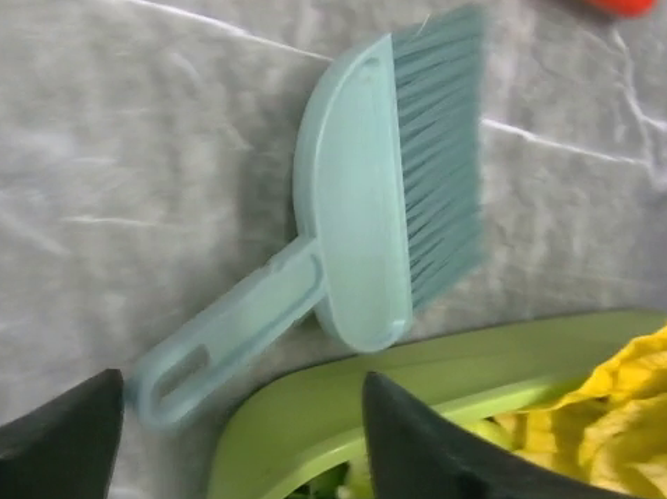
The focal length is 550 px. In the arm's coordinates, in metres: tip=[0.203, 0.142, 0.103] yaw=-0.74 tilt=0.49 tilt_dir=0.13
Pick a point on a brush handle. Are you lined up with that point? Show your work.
Brush handle: at (287, 276)
Spot straight below the gripper: (175, 258)
Gap right in the picture: about 0.035 m
Gap up in the picture: about 0.003 m
Picture right, in the arm's axes = (cos(yaw), sin(yaw)) = (cos(-0.74), sin(-0.74)) = (0.738, -0.674)
Picture up, in the arm's axes = (-sin(yaw), cos(yaw)) = (0.674, 0.738)
Move = gap right * picture right + gap up * picture up = 0.035 * (0.738, -0.674) + 0.003 * (0.674, 0.738) = (0.028, -0.021) m
New position = tip + move = (0.203, 0.142) + (0.028, -0.021) = (0.231, 0.121) m
Length of the move = sqrt(0.028^2 + (-0.021)^2) = 0.035 m
Lined up (within 0.02 m)? 0.035 >= 0.02, so no
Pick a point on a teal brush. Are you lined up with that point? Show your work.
Teal brush: at (386, 150)
Spot straight below the gripper: (175, 258)
Gap right in the picture: about 0.086 m
Gap up in the picture: about 0.041 m
Picture right, in the arm's axes = (cos(yaw), sin(yaw)) = (cos(-0.74), sin(-0.74)) = (0.738, -0.674)
Picture up, in the arm's axes = (-sin(yaw), cos(yaw)) = (0.674, 0.738)
Move = gap right * picture right + gap up * picture up = 0.086 * (0.738, -0.674) + 0.041 * (0.674, 0.738) = (0.091, -0.028) m
New position = tip + move = (0.203, 0.142) + (0.091, -0.028) = (0.294, 0.114) m
Length of the move = sqrt(0.091^2 + (-0.028)^2) = 0.095 m
Lined up (within 0.02 m)? 0.095 >= 0.02, so no
